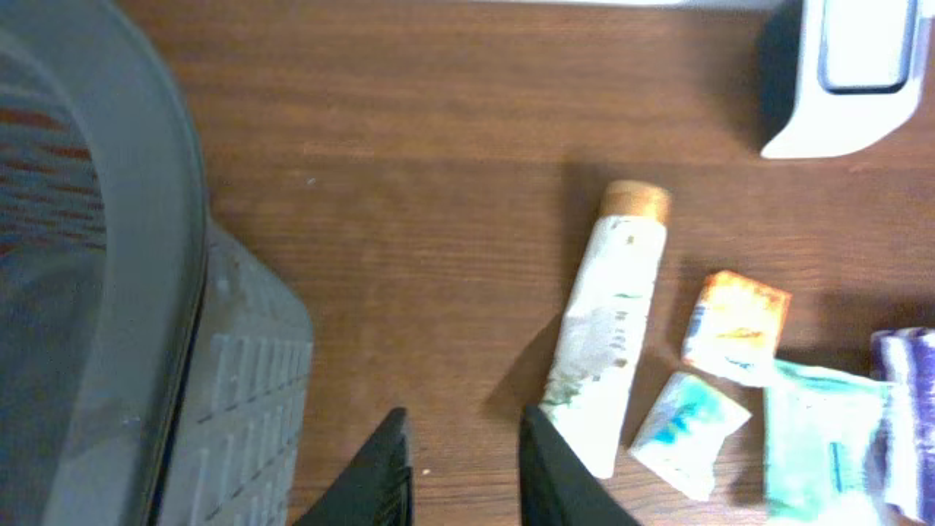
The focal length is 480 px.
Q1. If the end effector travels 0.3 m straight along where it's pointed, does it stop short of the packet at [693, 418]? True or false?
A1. False.

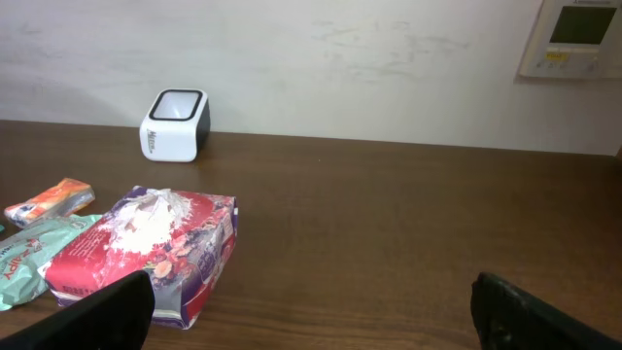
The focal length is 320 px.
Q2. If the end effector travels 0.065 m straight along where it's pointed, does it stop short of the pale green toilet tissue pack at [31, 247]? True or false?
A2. True.

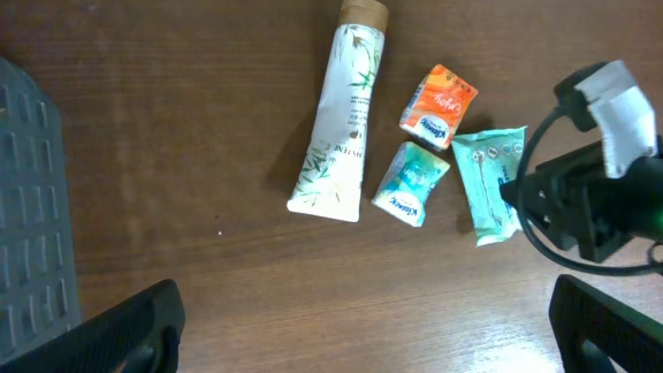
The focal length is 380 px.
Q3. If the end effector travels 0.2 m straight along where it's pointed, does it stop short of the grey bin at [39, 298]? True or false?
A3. False.

